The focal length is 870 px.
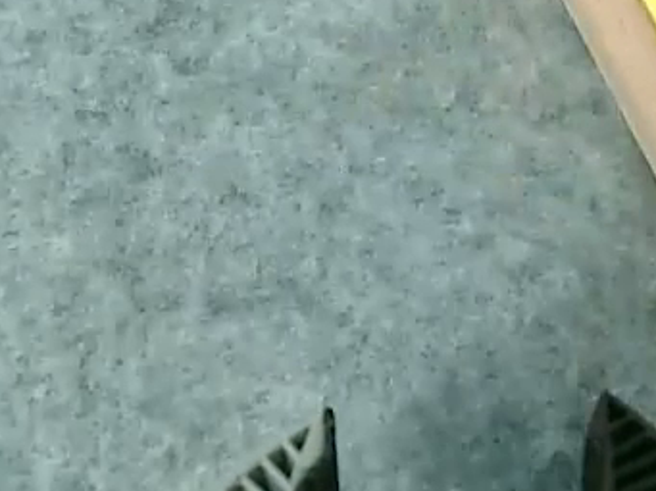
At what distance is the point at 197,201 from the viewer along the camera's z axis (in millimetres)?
159

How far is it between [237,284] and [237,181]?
19mm

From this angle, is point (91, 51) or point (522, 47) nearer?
point (522, 47)

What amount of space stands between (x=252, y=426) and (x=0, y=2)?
0.327 feet

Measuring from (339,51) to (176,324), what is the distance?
57 millimetres

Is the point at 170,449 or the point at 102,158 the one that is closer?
the point at 170,449

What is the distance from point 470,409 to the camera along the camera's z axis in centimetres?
13.7

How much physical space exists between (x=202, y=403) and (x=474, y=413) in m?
0.046

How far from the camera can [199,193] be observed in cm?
16.0

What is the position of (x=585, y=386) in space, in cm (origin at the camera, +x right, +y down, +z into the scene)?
(4.1, 2.2, 13.3)

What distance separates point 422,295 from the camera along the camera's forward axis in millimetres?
144

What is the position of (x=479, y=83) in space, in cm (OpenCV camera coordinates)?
(2.7, -2.8, 15.3)

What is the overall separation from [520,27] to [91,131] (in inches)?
3.16

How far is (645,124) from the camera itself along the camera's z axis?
0.462 ft

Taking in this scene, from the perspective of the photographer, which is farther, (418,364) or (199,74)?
(199,74)

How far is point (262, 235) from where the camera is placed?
0.506 ft

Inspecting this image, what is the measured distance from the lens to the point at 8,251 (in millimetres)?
165

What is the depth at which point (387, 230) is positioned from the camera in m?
0.149

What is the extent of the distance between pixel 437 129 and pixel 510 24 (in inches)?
0.92

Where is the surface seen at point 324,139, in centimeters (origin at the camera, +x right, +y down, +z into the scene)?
(-0.1, -1.9, 15.7)

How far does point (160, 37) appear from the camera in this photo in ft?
0.564
